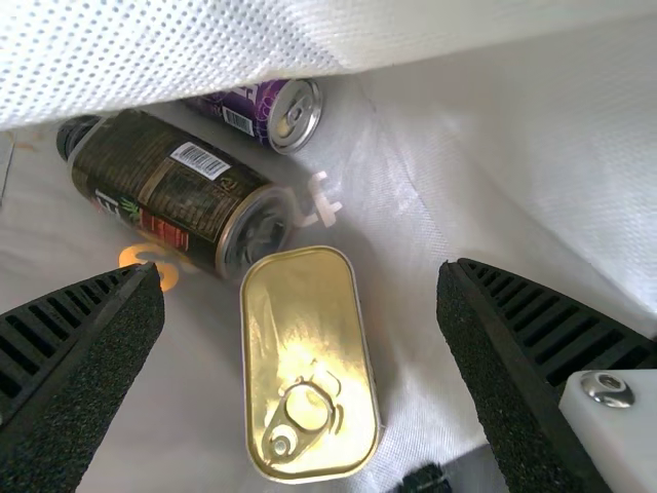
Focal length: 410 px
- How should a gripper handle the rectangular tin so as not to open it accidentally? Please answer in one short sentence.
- Grasp the tin firmly by its sides and avoid catching the pull ring.
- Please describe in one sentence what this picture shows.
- The picture shows a rectangular metal tin, a dark bottle lying on its side and a partly hidden drinks can on white fabric-like material, with two black gripper fingers at the edges of the view.
- What's the distance between the dark bottle @ (168, 184) and the purple can @ (278, 108), in mm? Tell me briefly.
- Looks like 87 mm.
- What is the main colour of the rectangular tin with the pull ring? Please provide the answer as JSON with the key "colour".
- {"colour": "gold"}
